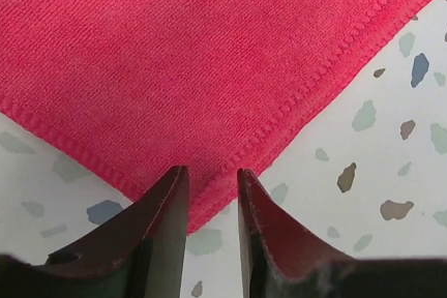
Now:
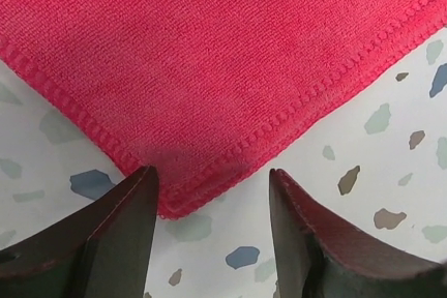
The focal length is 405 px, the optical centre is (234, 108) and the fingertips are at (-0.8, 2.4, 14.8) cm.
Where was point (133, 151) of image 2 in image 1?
[136, 181]
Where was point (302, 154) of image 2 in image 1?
[295, 160]
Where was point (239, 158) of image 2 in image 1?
[234, 172]
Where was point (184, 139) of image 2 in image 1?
[180, 161]
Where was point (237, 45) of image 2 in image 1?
[212, 71]
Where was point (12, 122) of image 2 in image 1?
[30, 169]
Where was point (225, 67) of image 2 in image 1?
[204, 93]
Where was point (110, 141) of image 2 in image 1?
[114, 174]
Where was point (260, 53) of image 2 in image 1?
[234, 75]
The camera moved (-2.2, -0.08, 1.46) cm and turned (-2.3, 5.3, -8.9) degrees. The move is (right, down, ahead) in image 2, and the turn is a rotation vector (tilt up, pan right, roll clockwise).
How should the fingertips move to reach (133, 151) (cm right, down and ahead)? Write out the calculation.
In image 1: (136, 181)
Lens distortion: small
Corrected for the turn = (136, 181) rotated by (2.3, -5.3, 8.9) degrees = (87, 147)
Parallax in x = 87 - 133 = -46 px
Pixels from centre = 87 - 234 = -147 px
Depth = (focal length · move right - pixels from centre · move ahead) / parallax = (405 · (-2.2) - (-147) · 1.46) / (-46) = (-891 - (-214.62)) / (-46) = -676.38 / (-46) = 14.7 cm
Right of the camera = (x - centre x) · depth / focal length = (133 - 234) · 14.7 / 405 = -3.7 cm
Down from the camera = (y - centre y) · depth / focal length = (151 - 108) · 14.7 / 405 = 1.6 cm
From the fingertips = (right, down, depth) - fingertips = (-3.7, 1.6, 14.7) - (-0.8, 2.4, 14.8) = (-2.9, -0.8, -0.1) cm
Would the fingertips close on that exact spot? maybe
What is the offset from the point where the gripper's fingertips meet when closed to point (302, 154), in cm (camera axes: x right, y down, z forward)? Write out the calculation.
In image 1: (295, 160)
Lens distortion: small
Corrected for the turn = (295, 160) rotated by (2.3, -5.3, 8.9) degrees = (250, 149)
Parallax in x = 250 - 302 = -52 px
Pixels from centre = 250 - 234 = 16 px
Depth = (focal length · move right - pixels from centre · move ahead) / parallax = (405 · (-2.2) - 16 · 1.46) / (-52) = (-891 - 23.36) / (-52) = -914.36 / (-52) = 17.6 cm
Right of the camera = (x - centre x) · depth / focal length = (302 - 234) · 17.6 / 405 = 3.0 cm
Down from the camera = (y - centre y) · depth / focal length = (154 - 108) · 17.6 / 405 = 2.0 cm
From the fingertips = (right, down, depth) - fingertips = (3.0, 2.0, 17.6) - (-0.8, 2.4, 14.8) = (3.8, -0.4, 2.8) cm
Would the fingertips close on that exact spot? no
